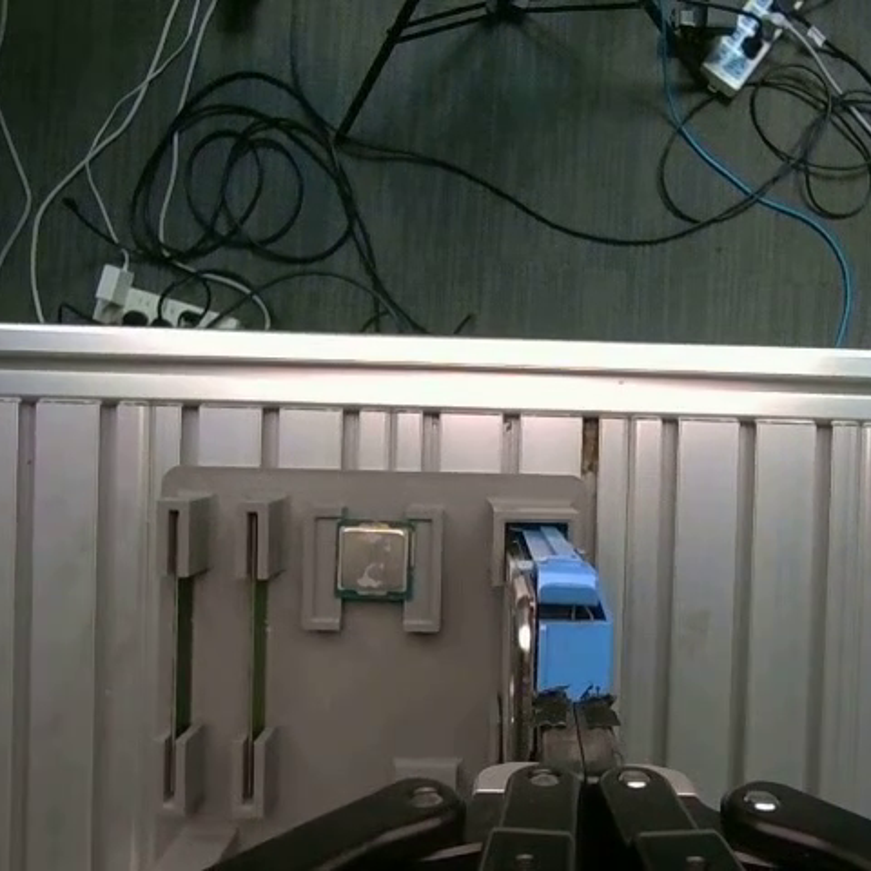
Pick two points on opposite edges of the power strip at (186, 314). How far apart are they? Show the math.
True size ≈ 23.0 cm
Opposite edges: (96, 291), (240, 328)
Apparent size = √((240 − 96)² + (328 − 291)²) = 149 px
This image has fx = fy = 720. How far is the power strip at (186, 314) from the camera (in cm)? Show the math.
Distance = focal length × true size / apparent size = 720 × 23.0 / 149 = 111.1 cm
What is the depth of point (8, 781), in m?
0.35
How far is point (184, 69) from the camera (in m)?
1.17
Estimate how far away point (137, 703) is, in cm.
35.1
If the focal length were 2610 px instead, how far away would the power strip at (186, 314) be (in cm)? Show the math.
Distance = focal length × true size / apparent size = 2610 × 23.0 / 149 = 402.9 cm
